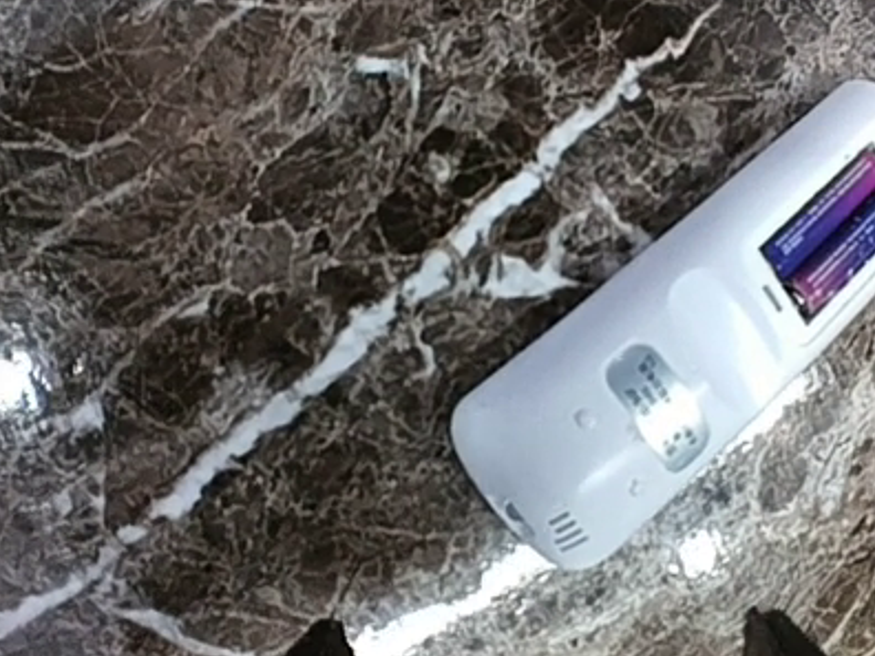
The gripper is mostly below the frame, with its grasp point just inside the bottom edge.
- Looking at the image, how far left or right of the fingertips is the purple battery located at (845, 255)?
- right 68 mm
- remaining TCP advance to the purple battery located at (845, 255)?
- 88 mm
